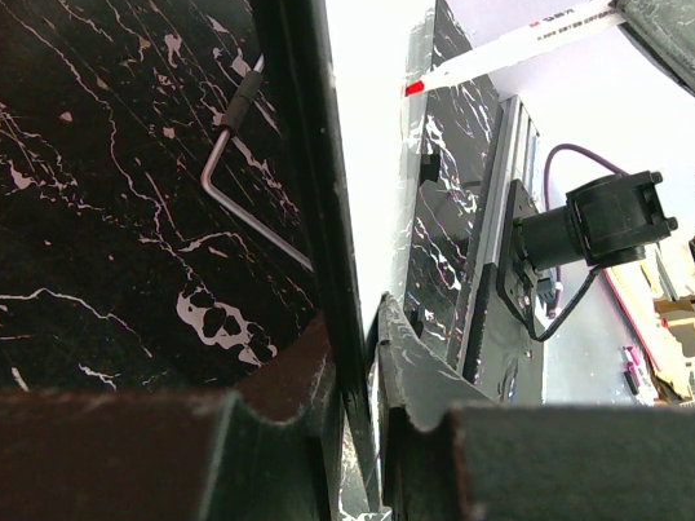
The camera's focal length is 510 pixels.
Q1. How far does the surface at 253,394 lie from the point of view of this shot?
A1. 3.2 inches

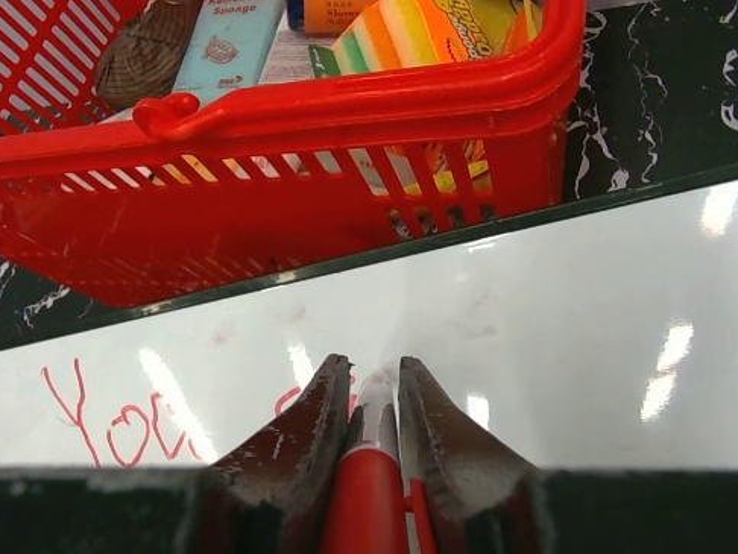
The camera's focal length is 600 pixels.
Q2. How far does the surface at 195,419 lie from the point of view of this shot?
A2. 9.6 inches

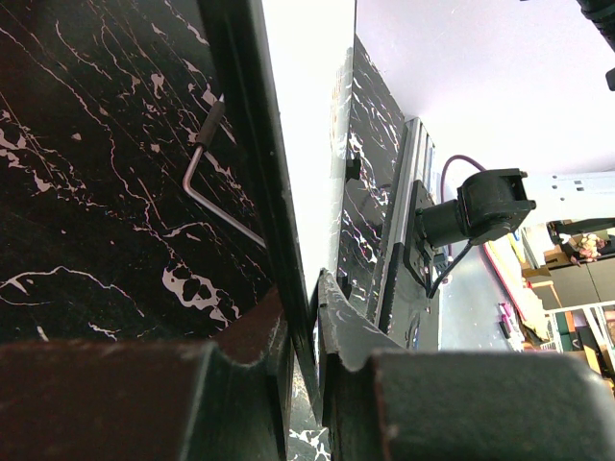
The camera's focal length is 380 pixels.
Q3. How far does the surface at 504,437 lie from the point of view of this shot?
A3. 1.2 inches

